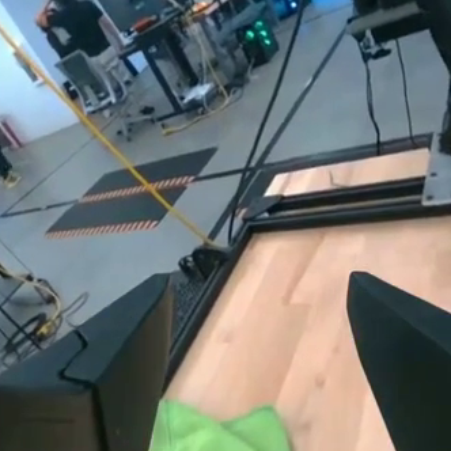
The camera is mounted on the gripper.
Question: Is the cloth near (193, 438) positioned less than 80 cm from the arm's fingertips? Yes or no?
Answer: Yes.

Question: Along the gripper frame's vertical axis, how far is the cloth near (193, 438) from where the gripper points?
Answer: Down by 31.0 cm.

